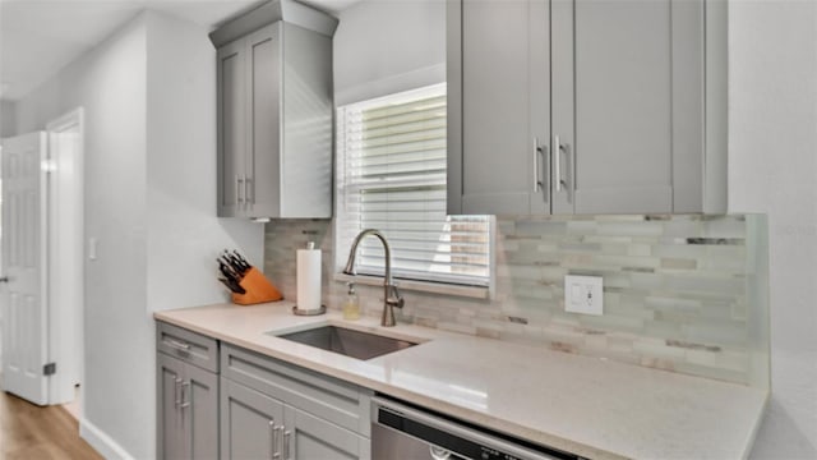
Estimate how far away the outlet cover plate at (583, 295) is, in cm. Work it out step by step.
Endpoints: (583, 275), (584, 314)
Physical size: about 13.2 cm
Size in pixels = sqrt((584 - 583)^2 + (314 - 275)^2) = 39 px
Focal length: about 520 px
Distance from the camera = focal length * physical size / size in pixels = 520 * 13.2 / 39 = 176.0 cm
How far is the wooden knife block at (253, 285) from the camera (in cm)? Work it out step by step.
Endpoints: (230, 294), (282, 294)
Physical size: about 28.2 cm
Size in pixels = 282 - 230 = 52 px
Distance from the camera = focal length * physical size / size in pixels = 520 * 28.2 / 52 = 282.0 cm
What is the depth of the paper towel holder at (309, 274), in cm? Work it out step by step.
Endpoints: (309, 241), (309, 315)
Physical size: about 35.9 cm
Size in pixels = 315 - 241 = 74 px
Distance from the camera = focal length * physical size / size in pixels = 520 * 35.9 / 74 = 252.3 cm
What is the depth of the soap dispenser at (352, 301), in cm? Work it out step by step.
Endpoints: (351, 282), (351, 319)
Physical size: about 17.0 cm
Size in pixels = 319 - 282 = 37 px
Distance from the camera = focal length * physical size / size in pixels = 520 * 17.0 / 37 = 238.9 cm
